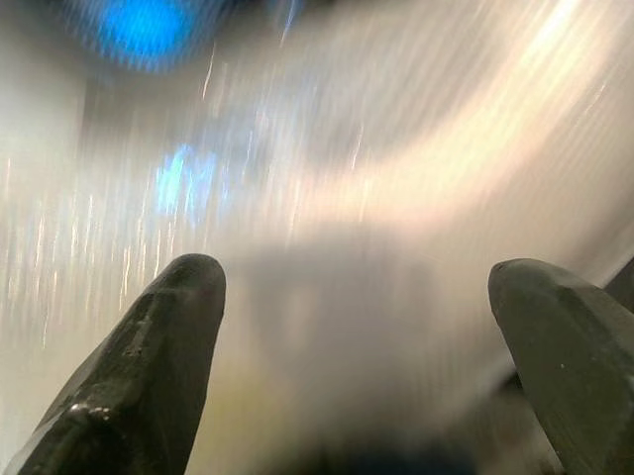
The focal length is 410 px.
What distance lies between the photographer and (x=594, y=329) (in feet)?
0.22

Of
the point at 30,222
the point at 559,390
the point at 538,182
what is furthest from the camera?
the point at 538,182

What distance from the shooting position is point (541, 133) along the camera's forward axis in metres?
0.25

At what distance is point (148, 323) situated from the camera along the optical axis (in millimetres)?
67

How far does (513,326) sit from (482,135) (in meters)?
0.17

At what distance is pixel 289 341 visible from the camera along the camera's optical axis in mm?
229

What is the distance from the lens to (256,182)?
0.21m

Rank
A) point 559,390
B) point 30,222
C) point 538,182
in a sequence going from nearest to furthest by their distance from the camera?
point 559,390 → point 30,222 → point 538,182

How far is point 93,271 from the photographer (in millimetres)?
197

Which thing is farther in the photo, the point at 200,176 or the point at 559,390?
the point at 200,176

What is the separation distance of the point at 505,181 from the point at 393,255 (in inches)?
3.36

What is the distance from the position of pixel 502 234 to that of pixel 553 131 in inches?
2.82

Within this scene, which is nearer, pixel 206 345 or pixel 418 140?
pixel 206 345

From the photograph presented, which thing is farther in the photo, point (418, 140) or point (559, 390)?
point (418, 140)

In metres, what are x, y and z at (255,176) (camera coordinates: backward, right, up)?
(-0.214, -0.035, 0.032)

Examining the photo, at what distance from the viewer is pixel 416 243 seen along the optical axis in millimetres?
245

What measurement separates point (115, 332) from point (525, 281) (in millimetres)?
81

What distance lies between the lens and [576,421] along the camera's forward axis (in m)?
0.07

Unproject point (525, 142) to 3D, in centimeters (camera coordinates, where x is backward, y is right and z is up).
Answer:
(-24.9, 12.7, 5.9)

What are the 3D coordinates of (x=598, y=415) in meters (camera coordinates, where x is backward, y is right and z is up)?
(-0.067, 0.046, -0.030)

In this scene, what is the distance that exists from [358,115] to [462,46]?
7.1cm

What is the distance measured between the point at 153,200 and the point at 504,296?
0.560 feet

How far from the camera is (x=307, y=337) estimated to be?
0.765 ft
